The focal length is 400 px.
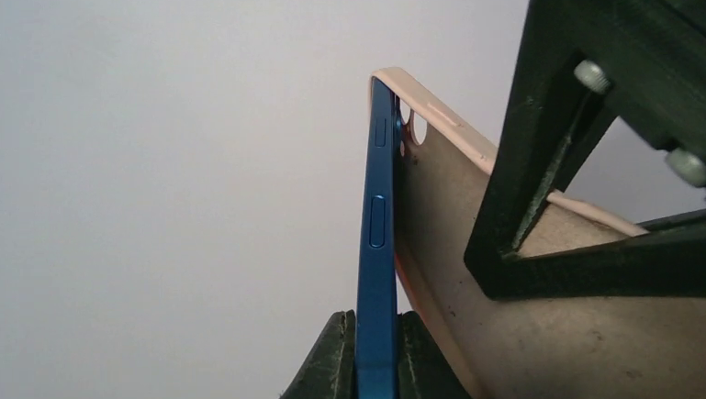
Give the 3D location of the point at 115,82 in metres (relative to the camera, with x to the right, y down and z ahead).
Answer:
(-0.246, -0.122, 0.414)

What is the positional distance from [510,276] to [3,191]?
0.559 m

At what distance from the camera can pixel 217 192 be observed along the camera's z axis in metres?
0.408

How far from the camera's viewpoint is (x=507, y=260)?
3.57 inches

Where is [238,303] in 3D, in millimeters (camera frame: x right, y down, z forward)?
(-120, 108, 421)

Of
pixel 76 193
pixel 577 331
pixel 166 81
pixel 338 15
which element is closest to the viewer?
pixel 577 331

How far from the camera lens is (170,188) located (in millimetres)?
417

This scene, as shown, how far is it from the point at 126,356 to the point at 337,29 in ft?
1.380

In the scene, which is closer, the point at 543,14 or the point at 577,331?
the point at 543,14

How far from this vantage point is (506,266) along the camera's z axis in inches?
3.60

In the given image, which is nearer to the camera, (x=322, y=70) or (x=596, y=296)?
(x=596, y=296)

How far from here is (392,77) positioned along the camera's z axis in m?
0.146

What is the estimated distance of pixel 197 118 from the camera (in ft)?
1.319

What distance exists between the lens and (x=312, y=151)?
384 millimetres

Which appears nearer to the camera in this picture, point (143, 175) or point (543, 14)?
point (543, 14)

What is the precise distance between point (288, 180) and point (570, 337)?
1.073ft

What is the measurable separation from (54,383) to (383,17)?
0.552 meters

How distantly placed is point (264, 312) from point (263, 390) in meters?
0.089

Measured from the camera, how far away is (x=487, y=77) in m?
0.352

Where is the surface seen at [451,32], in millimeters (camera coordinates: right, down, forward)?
(90, -152, 355)

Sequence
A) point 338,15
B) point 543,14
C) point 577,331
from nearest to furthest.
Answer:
1. point 543,14
2. point 577,331
3. point 338,15

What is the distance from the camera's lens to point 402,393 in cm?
6.4

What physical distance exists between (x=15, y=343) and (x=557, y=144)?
0.617m
